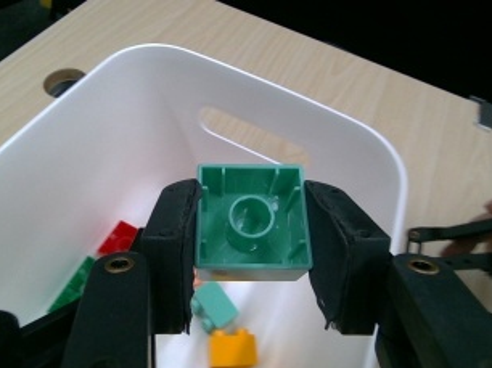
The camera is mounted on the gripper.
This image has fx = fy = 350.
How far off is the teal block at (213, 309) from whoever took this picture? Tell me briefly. I'd say 24 centimeters.
